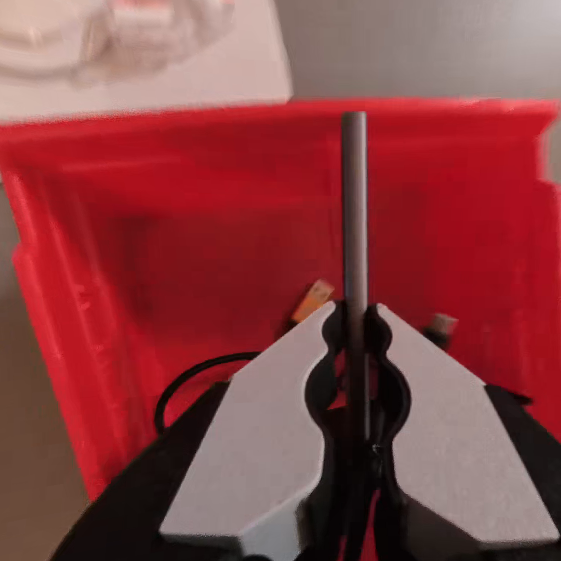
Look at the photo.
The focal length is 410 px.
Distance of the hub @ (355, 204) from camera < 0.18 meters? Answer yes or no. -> yes
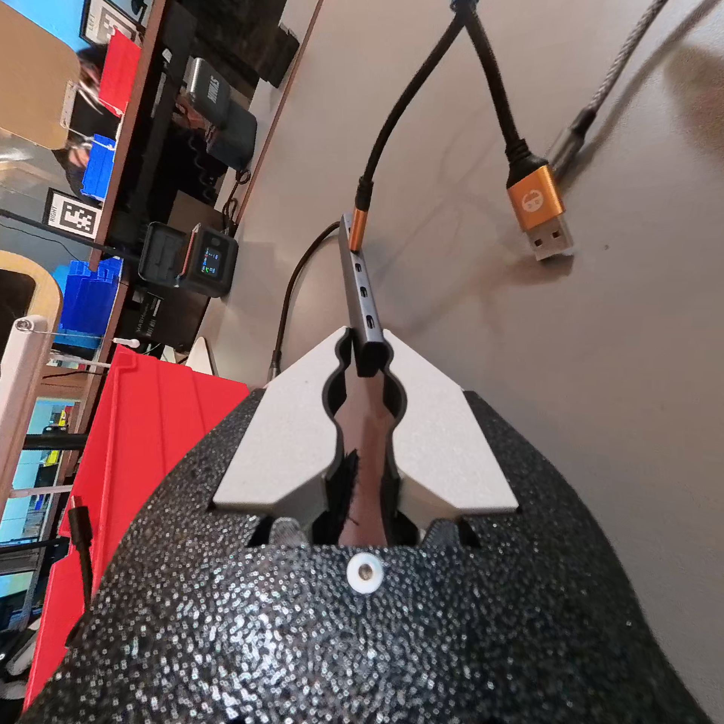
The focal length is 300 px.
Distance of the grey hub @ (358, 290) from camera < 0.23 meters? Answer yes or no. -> yes
